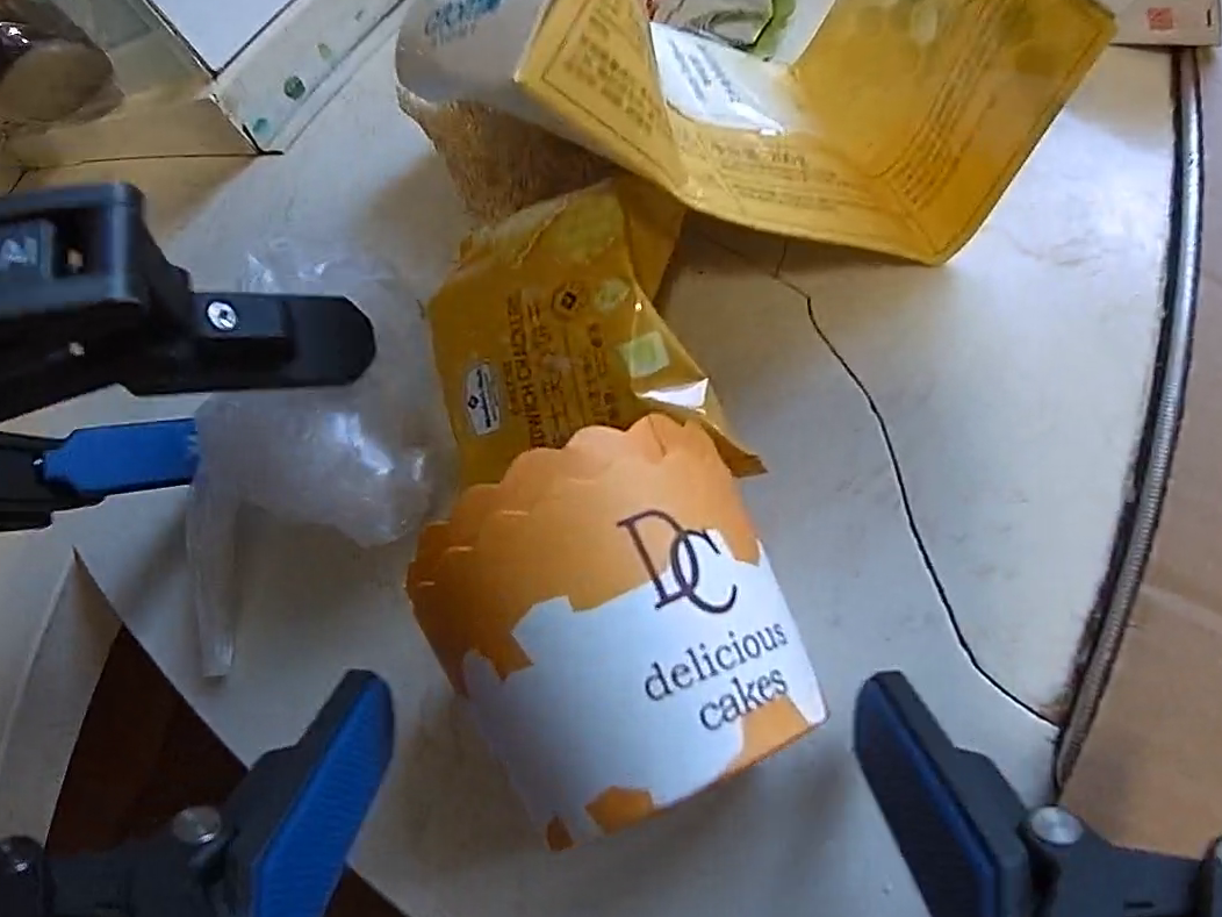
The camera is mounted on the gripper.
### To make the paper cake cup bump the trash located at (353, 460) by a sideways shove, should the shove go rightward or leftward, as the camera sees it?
Leftward.

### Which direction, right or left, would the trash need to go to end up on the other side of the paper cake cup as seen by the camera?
Right.

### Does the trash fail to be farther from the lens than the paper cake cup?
No.

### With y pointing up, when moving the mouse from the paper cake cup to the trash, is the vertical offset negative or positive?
Positive.

